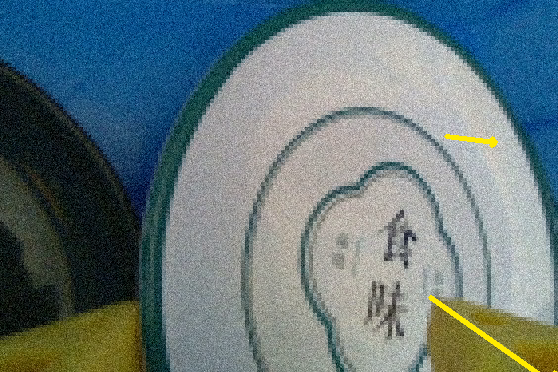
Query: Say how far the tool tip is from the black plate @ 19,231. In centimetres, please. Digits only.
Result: 7.0
